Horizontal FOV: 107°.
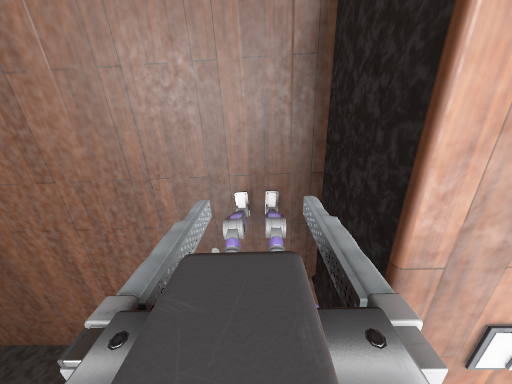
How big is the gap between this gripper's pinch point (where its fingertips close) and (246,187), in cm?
108.8

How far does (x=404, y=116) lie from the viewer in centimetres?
46.8

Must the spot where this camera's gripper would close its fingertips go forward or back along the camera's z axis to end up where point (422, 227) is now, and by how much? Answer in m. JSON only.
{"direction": "forward", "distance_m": 0.233}

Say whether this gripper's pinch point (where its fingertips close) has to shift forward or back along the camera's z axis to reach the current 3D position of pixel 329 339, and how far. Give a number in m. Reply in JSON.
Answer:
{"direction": "back", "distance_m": 0.119}

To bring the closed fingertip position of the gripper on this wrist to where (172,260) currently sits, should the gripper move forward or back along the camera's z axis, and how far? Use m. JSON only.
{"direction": "back", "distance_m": 0.071}

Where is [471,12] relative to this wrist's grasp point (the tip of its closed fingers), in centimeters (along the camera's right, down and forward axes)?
(30.8, -27.0, 10.6)

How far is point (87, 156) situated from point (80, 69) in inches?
19.04

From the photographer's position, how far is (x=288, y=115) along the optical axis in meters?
1.087

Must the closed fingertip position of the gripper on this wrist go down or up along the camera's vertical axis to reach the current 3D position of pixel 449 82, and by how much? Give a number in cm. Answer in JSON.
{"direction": "up", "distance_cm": 18.9}

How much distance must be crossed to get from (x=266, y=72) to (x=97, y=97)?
955 millimetres

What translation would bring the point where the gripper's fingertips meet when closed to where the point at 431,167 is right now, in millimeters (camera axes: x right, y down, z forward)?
(325, -58, 187)

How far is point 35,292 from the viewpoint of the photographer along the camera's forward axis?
5.457 ft

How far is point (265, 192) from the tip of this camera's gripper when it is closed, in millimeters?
1077

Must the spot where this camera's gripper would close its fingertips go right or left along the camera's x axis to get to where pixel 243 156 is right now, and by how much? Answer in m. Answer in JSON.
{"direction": "left", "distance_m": 0.077}

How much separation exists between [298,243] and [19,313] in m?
2.633

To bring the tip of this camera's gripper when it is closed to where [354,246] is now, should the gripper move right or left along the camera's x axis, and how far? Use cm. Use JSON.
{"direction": "right", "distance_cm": 5.0}

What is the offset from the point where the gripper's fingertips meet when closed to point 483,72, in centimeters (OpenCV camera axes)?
(35.3, -19.9, 13.0)

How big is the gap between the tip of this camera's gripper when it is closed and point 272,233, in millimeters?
684

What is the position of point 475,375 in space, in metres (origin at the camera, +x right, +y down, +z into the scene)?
(0.671, 0.561, 0.585)

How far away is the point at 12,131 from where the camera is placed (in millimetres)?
1160
